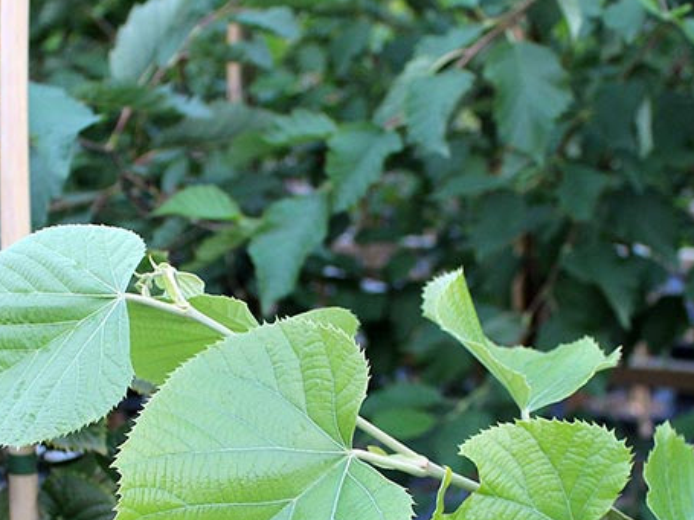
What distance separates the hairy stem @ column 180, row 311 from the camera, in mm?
640

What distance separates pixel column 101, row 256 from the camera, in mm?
642

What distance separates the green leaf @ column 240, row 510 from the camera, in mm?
602

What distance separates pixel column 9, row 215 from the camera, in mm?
767

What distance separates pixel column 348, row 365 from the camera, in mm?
610

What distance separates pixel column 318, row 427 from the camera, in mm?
613

